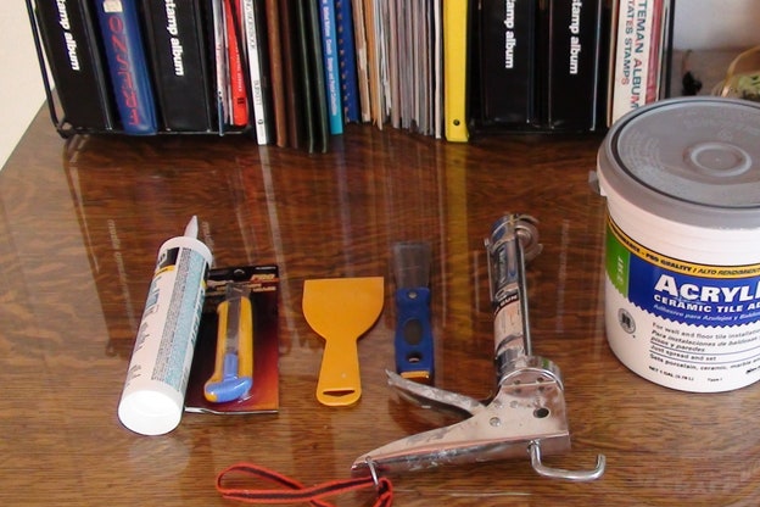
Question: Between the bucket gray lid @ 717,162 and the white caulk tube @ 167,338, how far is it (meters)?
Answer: 0.48 m

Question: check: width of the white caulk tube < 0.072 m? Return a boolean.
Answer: true

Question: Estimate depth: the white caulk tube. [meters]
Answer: 1.25 m

